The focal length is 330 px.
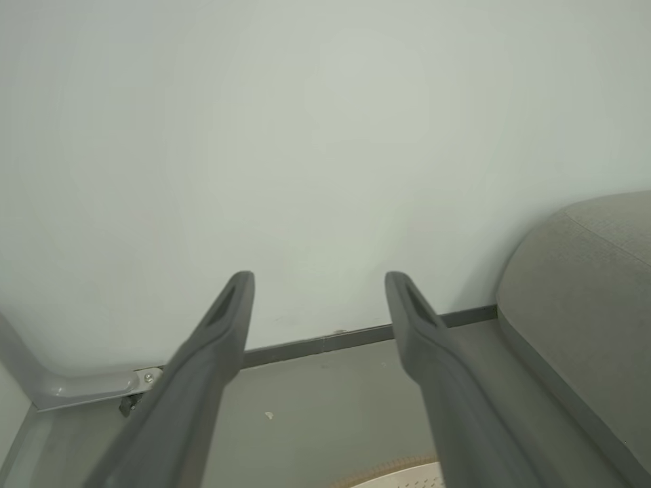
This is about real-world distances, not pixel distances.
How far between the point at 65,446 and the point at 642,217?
37.96 inches

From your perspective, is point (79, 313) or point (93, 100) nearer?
point (93, 100)

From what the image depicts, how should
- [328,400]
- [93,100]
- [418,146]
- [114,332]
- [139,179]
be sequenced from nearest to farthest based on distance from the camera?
[93,100] < [139,179] < [418,146] < [114,332] < [328,400]

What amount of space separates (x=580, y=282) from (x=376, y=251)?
30.9 centimetres

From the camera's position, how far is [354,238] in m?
0.563

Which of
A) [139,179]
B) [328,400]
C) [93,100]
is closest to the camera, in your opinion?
[93,100]

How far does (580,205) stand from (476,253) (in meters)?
0.187

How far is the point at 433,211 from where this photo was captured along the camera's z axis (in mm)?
566

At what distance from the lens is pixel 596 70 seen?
18.81 inches

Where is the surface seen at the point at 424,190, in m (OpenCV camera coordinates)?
(0.159, -0.086, 0.537)

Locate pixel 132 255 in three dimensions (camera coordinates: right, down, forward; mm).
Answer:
(-282, 17, 482)

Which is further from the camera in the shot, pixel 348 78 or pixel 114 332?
pixel 114 332

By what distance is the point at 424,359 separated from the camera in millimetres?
80

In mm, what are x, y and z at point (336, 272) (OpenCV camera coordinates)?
(18, 53, 595)

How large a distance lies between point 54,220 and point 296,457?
49.6 centimetres

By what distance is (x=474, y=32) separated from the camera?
0.416 meters

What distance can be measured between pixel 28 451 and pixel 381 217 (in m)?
0.671

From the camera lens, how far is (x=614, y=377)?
44.2 centimetres

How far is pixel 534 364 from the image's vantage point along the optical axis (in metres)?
0.609

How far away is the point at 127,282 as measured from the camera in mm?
504

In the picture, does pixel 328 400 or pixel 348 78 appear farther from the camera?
pixel 328 400

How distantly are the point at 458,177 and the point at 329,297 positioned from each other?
30.8 centimetres

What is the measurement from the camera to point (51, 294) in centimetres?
48.0
